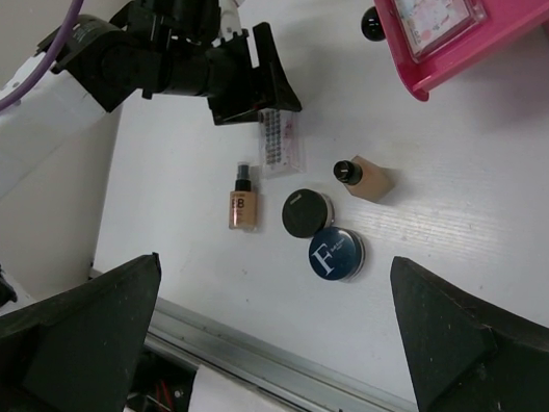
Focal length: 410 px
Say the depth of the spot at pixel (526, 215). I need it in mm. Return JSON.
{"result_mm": 380}

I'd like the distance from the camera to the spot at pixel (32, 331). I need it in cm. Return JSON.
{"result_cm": 8}

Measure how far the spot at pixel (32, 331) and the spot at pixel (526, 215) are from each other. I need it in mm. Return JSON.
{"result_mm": 417}

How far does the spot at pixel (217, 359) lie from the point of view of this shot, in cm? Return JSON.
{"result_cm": 60}

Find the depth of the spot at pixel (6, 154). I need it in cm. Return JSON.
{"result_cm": 35}

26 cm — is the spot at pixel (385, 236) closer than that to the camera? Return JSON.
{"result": false}

